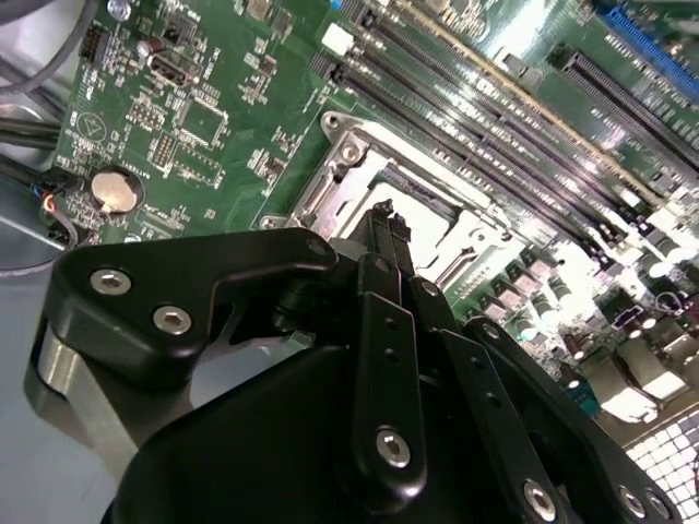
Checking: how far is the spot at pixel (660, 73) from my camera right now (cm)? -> 16.0cm
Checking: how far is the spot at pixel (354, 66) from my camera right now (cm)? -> 15.9cm
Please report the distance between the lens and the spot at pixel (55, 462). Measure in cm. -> 14.4cm
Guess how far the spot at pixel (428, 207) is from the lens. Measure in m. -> 0.187m
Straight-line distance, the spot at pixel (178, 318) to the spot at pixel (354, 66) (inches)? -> 4.9in
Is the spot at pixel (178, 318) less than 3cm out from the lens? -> Nope
